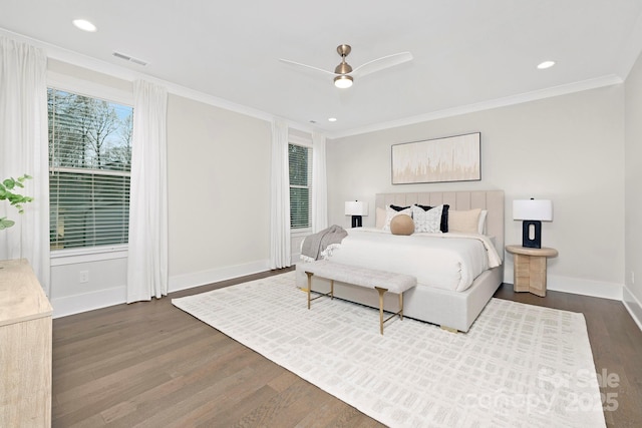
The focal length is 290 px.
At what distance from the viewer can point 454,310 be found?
2.54 metres

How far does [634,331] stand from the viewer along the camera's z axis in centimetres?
259

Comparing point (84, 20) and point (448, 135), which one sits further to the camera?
point (448, 135)

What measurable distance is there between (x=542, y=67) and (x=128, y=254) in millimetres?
5163

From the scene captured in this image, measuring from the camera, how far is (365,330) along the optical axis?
104 inches

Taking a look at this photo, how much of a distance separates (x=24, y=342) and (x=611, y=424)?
2796 mm

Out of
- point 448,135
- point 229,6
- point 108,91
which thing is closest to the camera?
point 229,6

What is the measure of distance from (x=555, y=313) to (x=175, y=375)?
3.59 m

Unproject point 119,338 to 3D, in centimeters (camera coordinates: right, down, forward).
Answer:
(-176, 109, 254)

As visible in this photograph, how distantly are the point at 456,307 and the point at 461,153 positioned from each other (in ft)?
9.43

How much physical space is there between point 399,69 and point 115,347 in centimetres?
387

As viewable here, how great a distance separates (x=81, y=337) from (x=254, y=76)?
3.19 metres

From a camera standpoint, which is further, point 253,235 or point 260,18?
point 253,235

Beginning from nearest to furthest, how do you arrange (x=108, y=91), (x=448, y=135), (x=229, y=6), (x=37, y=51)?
(x=229, y=6) → (x=37, y=51) → (x=108, y=91) → (x=448, y=135)

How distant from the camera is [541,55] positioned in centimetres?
297

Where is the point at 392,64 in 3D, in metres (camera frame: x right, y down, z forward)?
(0.61, -1.27, 2.47)

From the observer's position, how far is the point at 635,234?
2.95m

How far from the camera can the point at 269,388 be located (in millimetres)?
1842

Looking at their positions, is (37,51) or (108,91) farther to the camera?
(108,91)

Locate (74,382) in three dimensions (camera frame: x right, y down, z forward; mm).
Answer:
(-1616, 1106, 1903)

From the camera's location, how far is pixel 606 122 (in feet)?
11.6

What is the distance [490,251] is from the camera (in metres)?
3.38

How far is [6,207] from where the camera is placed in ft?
8.61
